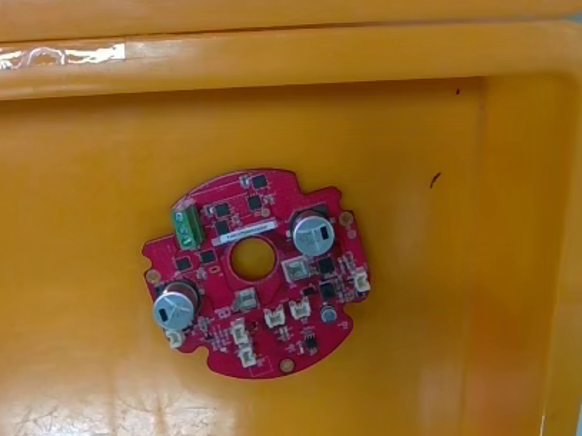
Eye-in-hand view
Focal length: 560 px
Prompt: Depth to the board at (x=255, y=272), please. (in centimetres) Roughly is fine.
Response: 24 cm

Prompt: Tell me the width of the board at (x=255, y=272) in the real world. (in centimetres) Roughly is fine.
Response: 9 cm

